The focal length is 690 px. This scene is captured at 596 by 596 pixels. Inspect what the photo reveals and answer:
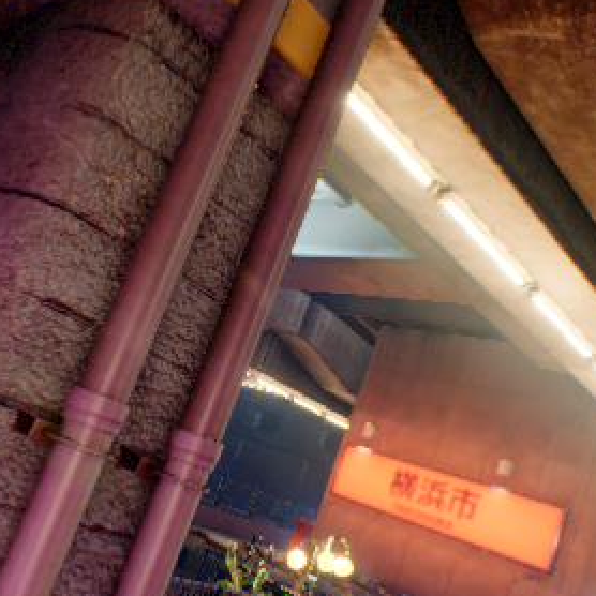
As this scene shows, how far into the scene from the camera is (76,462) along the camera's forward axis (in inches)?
94.5

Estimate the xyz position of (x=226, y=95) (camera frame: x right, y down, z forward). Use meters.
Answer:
(-0.31, -0.82, 2.81)

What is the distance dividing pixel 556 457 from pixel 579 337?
9.07 meters

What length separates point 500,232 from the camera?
26.6 feet

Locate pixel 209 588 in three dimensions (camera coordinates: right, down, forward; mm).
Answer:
(-1167, 3690, 8510)

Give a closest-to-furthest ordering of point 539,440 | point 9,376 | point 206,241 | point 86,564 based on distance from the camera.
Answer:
point 9,376, point 86,564, point 206,241, point 539,440

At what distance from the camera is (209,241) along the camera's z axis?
3.25 metres

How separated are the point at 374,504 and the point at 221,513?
1065 cm

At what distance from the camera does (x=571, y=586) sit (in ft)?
55.2

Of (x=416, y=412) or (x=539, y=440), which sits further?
(x=416, y=412)

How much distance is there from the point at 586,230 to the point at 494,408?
12.2m

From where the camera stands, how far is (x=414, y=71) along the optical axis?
5842 millimetres

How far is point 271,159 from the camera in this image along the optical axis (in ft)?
11.5

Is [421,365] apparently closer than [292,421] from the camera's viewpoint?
Yes

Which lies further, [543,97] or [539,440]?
[539,440]

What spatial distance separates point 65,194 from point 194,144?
21.9 inches

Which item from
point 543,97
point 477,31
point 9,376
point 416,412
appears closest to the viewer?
point 9,376

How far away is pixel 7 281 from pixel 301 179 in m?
1.37

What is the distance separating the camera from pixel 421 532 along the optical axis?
19.5 m

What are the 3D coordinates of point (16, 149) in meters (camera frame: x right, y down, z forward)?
(-1.20, -0.63, 2.79)

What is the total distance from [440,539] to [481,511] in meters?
1.42

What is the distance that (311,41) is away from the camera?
11.5 feet

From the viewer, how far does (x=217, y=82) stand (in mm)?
2825
